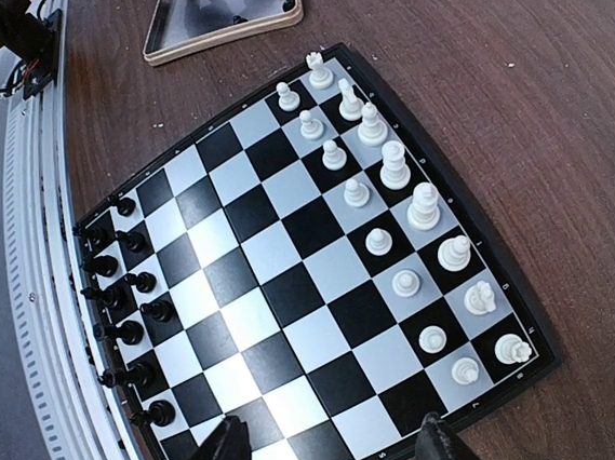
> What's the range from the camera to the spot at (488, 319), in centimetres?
19.3 cm
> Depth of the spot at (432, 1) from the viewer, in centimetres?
27.8 cm
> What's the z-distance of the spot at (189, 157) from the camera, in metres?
0.274 m
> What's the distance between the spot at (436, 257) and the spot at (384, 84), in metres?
0.143 m
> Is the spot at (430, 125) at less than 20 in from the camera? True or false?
True
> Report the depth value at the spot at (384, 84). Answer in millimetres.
266 mm
